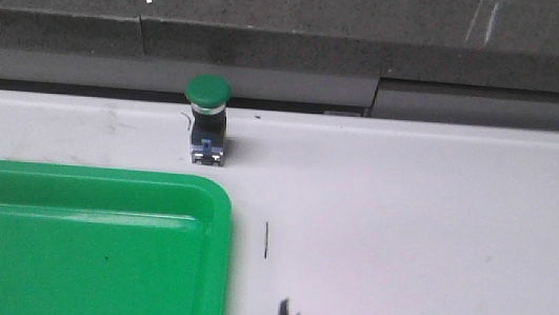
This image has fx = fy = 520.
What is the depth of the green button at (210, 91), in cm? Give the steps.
Actual span: about 3.7 cm
Edge pixels: (185, 91), (231, 91)
Span in the image = 231 - 185 = 46 px
Depth = focal length * actual span / span in the image = 520 * 3.7 / 46 = 41.8 cm
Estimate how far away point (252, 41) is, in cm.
46.5
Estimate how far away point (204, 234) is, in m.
0.423
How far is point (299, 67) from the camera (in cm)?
48.6
